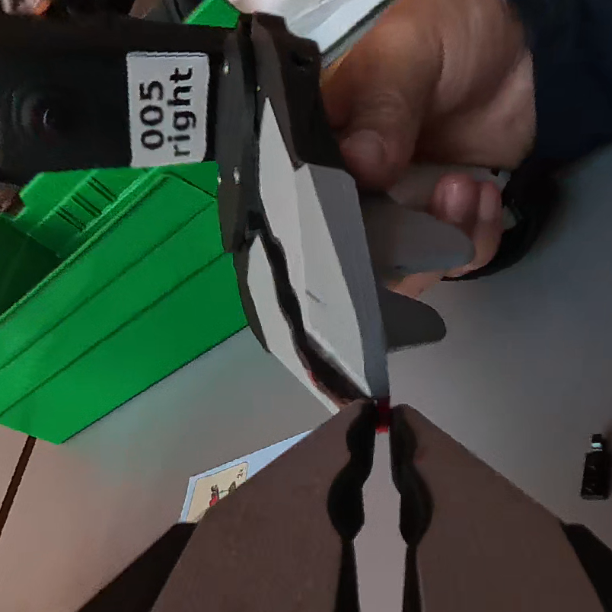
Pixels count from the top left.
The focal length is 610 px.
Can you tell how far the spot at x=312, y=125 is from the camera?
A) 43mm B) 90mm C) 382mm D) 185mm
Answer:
D
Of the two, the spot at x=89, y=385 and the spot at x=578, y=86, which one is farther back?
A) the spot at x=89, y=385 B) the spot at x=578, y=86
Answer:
A
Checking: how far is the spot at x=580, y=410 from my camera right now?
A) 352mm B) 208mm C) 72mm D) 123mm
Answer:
B
